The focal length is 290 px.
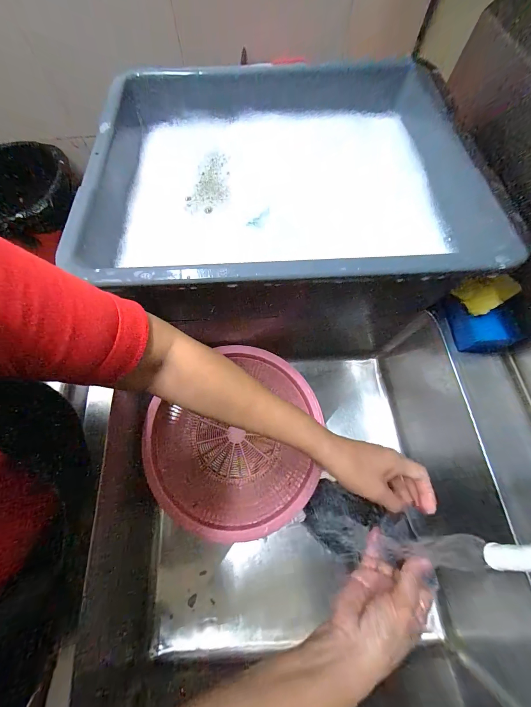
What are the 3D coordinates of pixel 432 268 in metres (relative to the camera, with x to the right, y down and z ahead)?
(0.175, -0.091, 0.302)

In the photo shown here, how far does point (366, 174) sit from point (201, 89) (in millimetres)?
382

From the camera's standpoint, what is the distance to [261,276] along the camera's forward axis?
11.87 inches

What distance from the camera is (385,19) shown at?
704 mm

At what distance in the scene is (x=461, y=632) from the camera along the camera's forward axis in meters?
0.549

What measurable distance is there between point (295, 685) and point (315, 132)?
0.758 m

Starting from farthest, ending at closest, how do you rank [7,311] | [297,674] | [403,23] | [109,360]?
[403,23] → [297,674] → [109,360] → [7,311]

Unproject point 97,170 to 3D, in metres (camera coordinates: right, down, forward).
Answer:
(-0.240, -0.264, 0.371)

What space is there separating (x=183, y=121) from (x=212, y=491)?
2.410ft

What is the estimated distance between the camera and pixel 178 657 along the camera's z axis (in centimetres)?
51.8

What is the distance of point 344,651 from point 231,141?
0.722m

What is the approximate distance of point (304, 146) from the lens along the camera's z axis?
0.524 metres

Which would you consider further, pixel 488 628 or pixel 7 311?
pixel 488 628

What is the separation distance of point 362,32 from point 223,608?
4.610 ft

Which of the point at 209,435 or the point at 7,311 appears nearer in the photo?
the point at 7,311

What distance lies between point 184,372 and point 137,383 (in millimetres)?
53

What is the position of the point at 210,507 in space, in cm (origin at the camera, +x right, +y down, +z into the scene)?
(-10.5, 28.8, 57.2)

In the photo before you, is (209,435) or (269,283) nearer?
(269,283)

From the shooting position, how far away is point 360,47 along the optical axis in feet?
2.486

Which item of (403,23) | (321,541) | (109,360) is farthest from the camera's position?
(403,23)

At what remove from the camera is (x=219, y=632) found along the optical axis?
1.758ft

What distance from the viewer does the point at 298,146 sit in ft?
1.701

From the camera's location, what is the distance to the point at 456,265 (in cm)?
30.5
